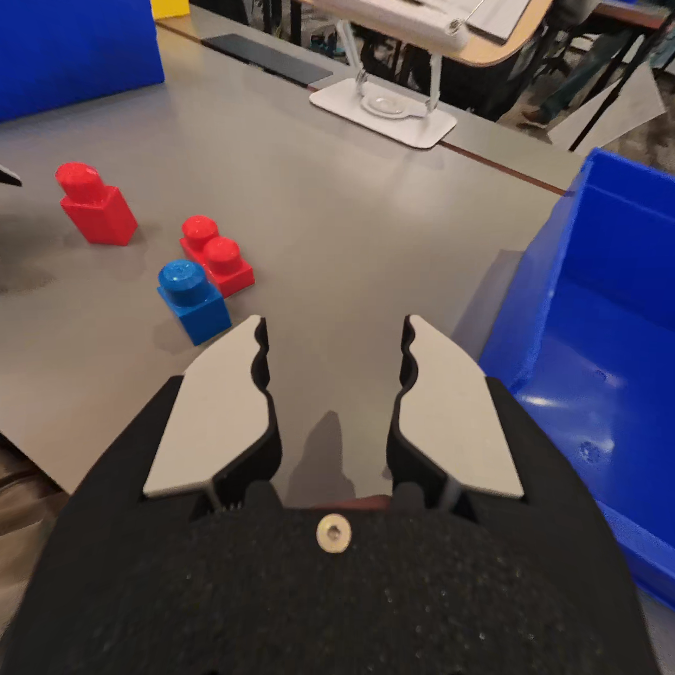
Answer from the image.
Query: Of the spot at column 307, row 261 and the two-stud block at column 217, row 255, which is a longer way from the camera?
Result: the spot at column 307, row 261
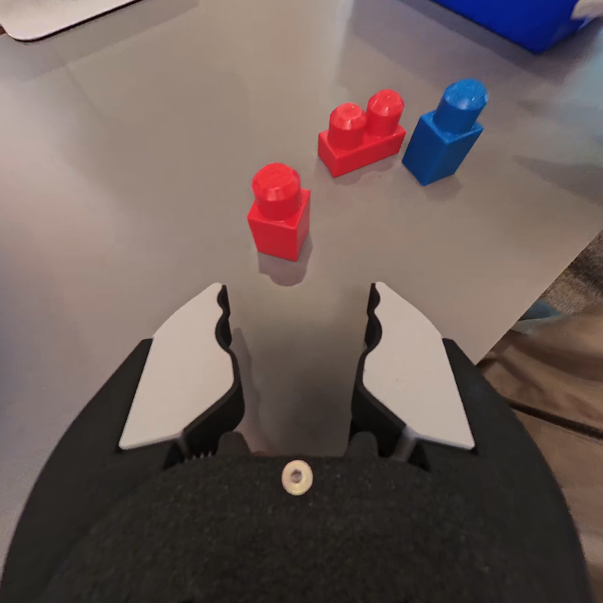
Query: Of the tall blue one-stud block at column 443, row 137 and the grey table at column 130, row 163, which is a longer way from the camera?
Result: the grey table
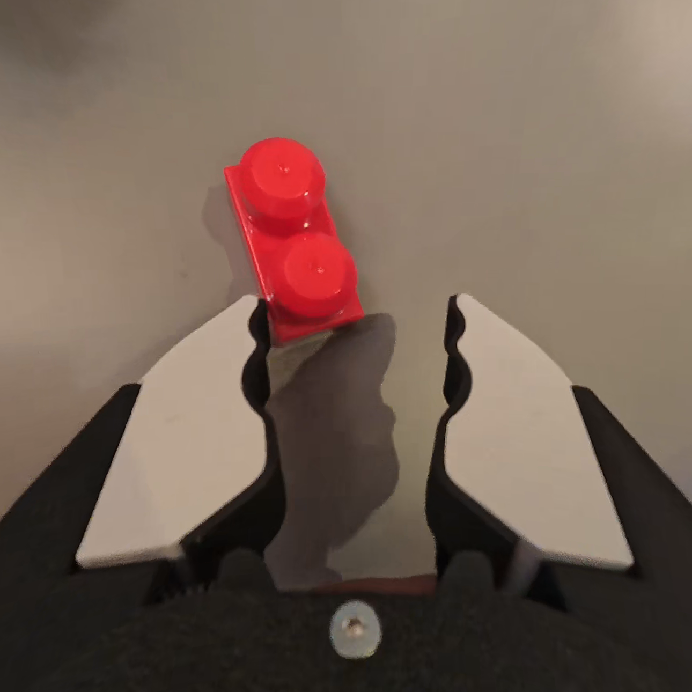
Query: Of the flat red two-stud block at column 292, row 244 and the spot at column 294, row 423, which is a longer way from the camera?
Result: the spot at column 294, row 423
